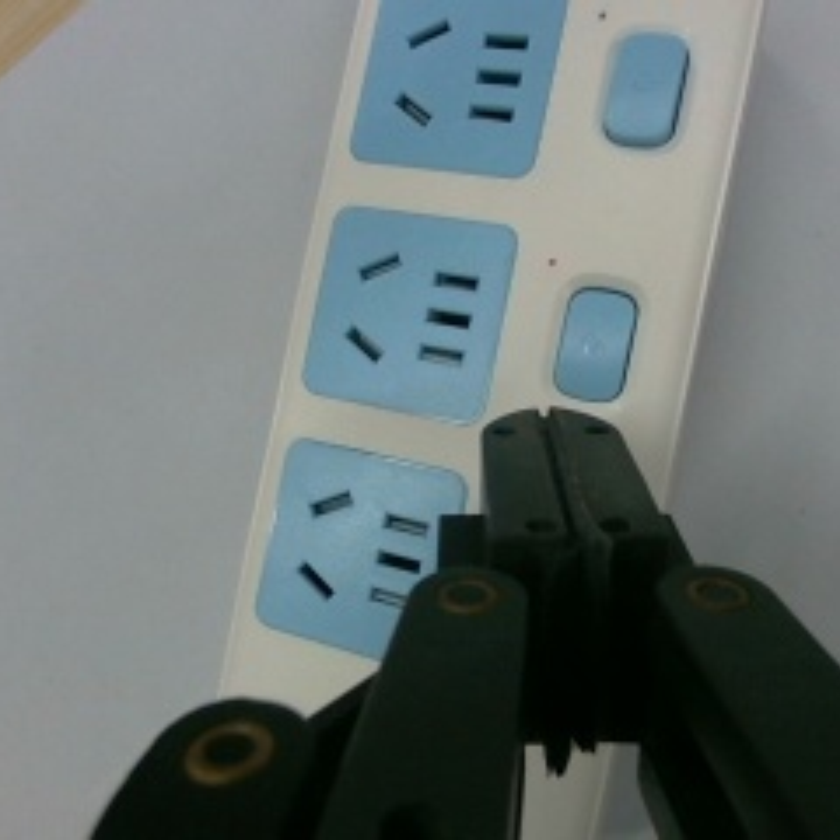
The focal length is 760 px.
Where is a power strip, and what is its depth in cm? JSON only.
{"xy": [512, 260], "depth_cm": 12.7}
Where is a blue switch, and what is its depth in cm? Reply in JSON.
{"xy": [600, 330], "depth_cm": 12.3}
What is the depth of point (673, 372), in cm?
12.0
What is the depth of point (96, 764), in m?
0.18
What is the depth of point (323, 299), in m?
0.14
